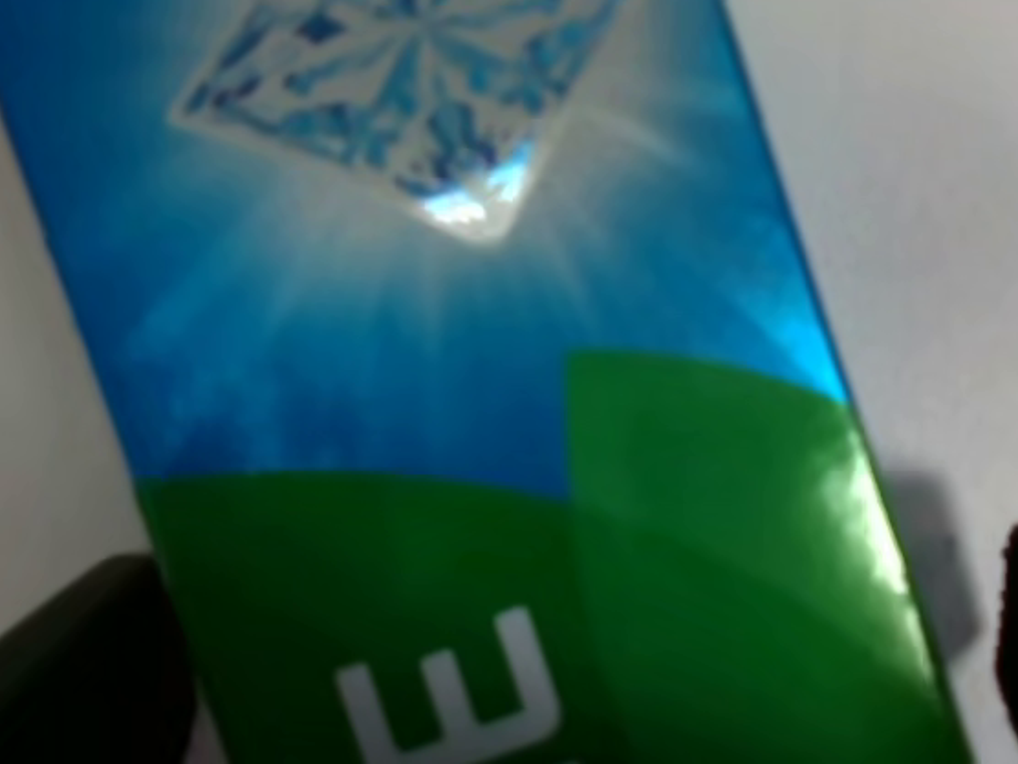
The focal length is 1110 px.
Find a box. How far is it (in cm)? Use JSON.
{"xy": [456, 343], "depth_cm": 8.4}
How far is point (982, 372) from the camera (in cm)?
10.4
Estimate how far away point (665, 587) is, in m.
0.08
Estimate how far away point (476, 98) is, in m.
0.08
